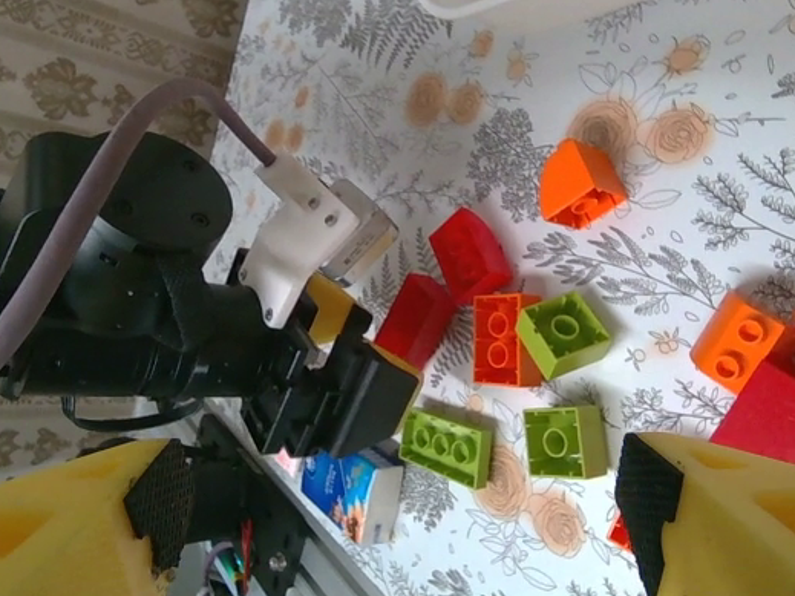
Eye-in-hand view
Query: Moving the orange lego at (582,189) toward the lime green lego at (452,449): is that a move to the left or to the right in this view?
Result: left
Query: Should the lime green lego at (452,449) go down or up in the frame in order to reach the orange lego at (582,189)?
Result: up
